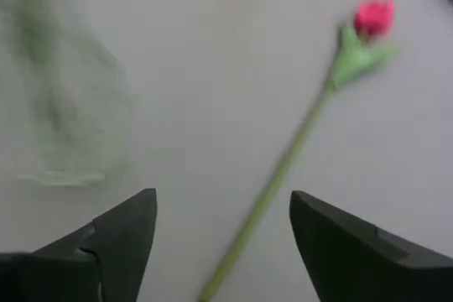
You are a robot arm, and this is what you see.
left-right and up-down from the gripper's centerline to the loose tulip located at (373,17) (cm):
right 17, then up 9
fingertip plane to the loose tulip located at (373,17) (cm):
22
